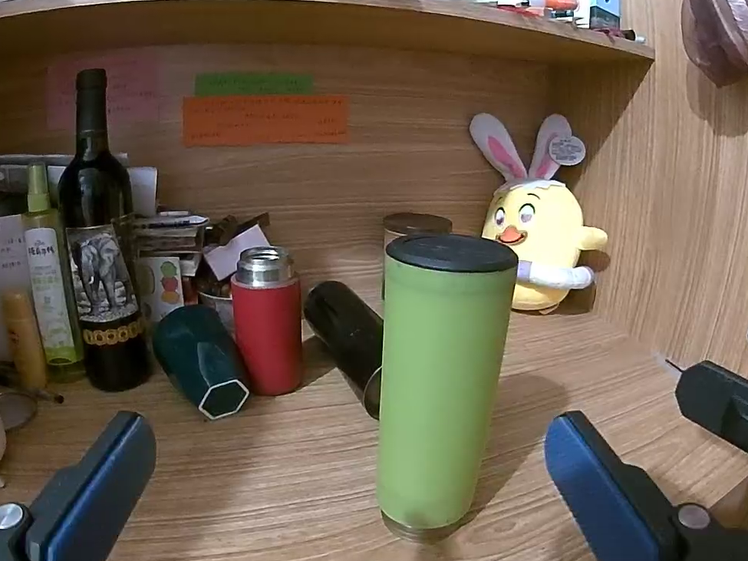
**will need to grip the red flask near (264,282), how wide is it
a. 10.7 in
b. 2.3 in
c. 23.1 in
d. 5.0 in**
b

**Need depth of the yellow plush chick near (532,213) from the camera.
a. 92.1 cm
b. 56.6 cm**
b

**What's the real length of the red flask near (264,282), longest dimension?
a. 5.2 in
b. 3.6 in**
a

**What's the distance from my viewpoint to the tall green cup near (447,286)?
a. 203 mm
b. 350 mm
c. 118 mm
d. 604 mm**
a

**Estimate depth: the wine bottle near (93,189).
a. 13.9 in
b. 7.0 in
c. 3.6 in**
a

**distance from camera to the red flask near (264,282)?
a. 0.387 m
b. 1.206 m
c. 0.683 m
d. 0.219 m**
a

